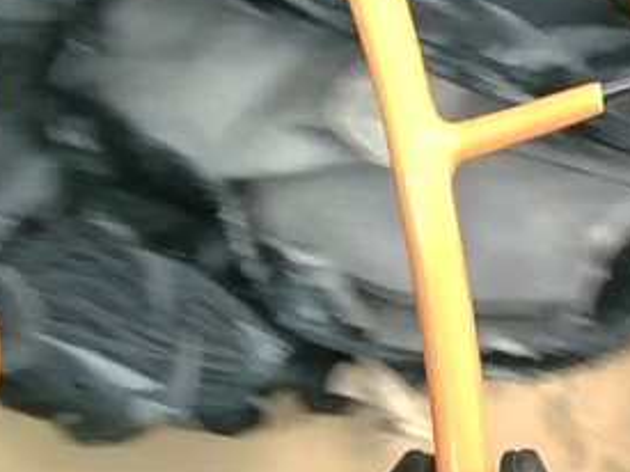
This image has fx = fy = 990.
[request] Does the camera see point column 454, row 271 from a shorter distance than point column 260, row 244?
[reply] yes
[request] Point column 221, row 225 — depth? Round it.
[reply] roughly 42 centimeters
[request] Where along the depth axis is point column 282, row 294, counting from the camera? Round it.
[reply] roughly 41 centimeters
[request] How far does point column 500, row 40 sit from point column 454, row 271? Round it.
[reply] roughly 33 centimeters
